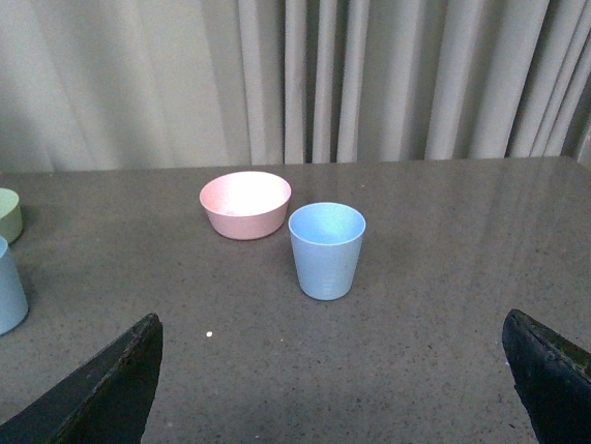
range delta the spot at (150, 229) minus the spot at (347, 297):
0.123 meters.
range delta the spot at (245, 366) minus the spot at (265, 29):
-0.238 meters.
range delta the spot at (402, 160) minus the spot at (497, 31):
0.122 meters.
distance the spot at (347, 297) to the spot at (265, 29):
0.408 meters.
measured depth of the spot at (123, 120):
0.692 meters.
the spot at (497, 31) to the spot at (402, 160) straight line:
0.246 meters.
